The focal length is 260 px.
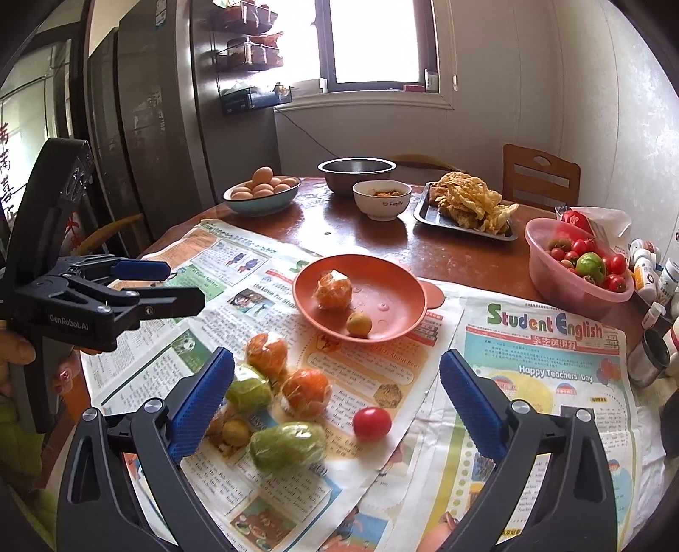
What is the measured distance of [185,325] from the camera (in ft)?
0.922

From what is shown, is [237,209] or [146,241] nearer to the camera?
[237,209]

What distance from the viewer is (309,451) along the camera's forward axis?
0.141 m

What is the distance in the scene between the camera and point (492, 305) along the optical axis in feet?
0.904

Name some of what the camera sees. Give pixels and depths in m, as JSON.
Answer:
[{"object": "orange plate", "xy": [394, 292], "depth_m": 0.307}, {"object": "small yellow fruit", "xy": [359, 325], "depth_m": 0.248}, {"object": "red tomato", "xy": [371, 422], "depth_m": 0.169}]

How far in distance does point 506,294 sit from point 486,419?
275mm

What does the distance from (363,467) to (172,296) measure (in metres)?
0.176

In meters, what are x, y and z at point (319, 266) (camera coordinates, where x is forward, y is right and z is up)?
(0.332, -0.021, 0.018)

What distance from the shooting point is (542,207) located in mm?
900

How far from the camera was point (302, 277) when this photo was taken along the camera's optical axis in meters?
0.314

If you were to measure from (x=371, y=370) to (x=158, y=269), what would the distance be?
221 millimetres

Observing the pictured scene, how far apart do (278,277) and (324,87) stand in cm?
122.5

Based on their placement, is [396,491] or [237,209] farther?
[237,209]

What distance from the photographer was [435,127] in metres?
1.029

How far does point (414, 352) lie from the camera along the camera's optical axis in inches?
9.58

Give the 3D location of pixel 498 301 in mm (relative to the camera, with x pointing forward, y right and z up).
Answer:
(278, 200, -26)

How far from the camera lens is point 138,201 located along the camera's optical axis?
3.149 ft

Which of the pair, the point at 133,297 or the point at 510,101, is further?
the point at 510,101
